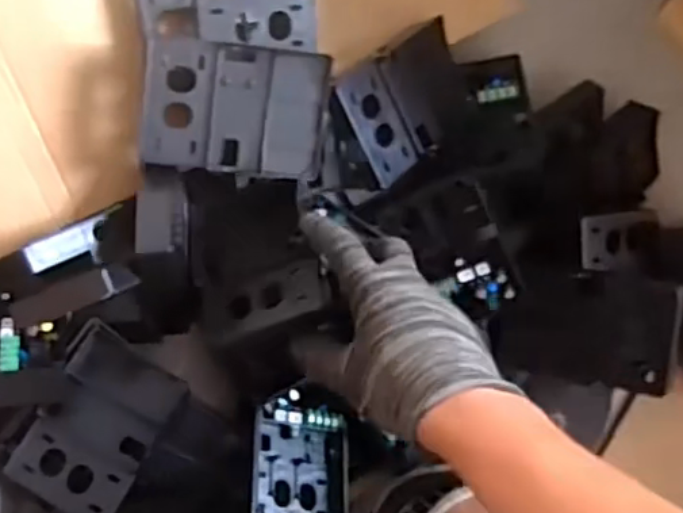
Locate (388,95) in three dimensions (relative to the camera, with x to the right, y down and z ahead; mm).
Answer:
(32, -118, 601)

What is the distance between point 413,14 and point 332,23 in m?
0.065

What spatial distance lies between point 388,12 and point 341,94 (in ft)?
0.370

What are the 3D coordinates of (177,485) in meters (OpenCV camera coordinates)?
(-0.132, 0.182, 0.621)

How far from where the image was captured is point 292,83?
1.771ft

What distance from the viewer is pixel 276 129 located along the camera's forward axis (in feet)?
1.784

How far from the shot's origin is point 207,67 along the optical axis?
0.523m

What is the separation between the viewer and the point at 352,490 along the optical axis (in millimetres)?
674

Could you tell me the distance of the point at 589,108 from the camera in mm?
715

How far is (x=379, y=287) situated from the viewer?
498 millimetres

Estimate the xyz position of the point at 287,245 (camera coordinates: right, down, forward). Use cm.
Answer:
(-4.4, -0.8, 61.9)

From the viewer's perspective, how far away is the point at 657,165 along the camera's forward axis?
0.773 m

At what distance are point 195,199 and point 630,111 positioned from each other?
38.3cm

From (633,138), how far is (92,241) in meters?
0.474

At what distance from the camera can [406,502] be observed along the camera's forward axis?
2.094 feet

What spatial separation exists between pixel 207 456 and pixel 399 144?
28.8 centimetres

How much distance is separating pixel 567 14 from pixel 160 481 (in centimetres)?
58.7

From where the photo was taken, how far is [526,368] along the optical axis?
28.02 inches
